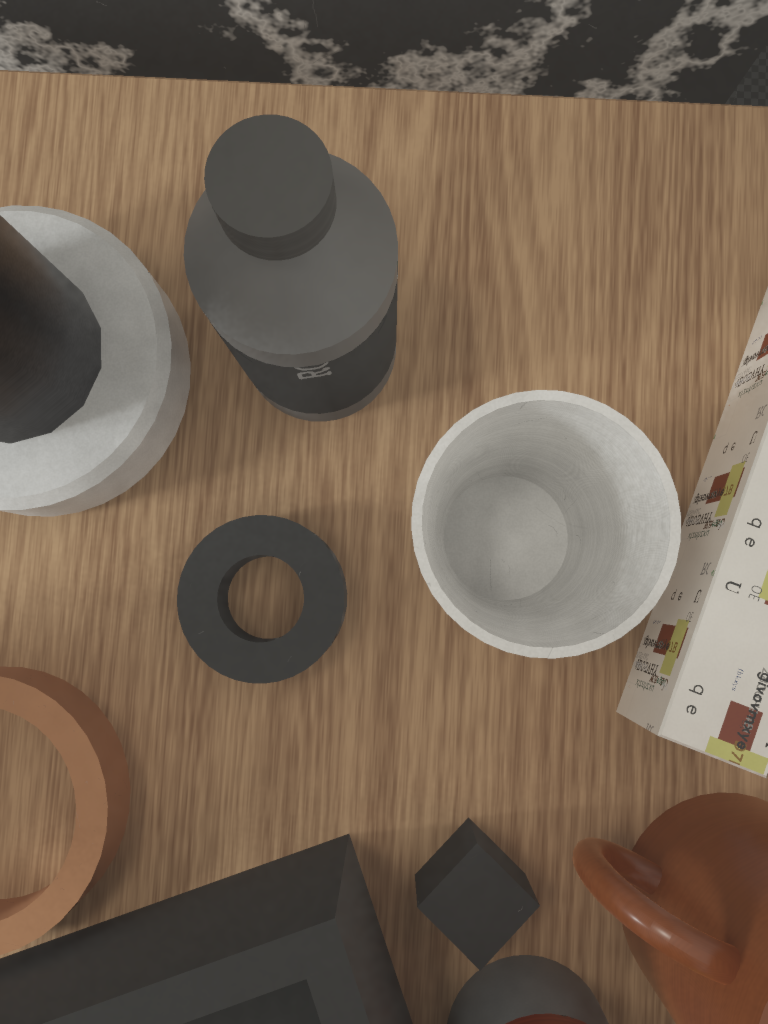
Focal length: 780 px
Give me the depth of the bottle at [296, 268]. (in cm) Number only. 19.8
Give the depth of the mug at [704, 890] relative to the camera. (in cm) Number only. 23.8
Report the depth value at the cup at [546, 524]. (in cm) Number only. 30.2
